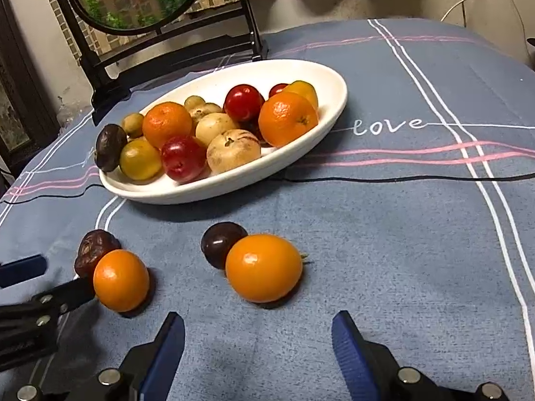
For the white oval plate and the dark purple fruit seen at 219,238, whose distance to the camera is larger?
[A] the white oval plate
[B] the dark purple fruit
A
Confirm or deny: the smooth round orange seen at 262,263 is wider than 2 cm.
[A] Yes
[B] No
A
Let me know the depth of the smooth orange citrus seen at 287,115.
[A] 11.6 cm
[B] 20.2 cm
B
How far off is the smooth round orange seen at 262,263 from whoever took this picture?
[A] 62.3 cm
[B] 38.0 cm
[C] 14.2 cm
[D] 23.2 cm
C
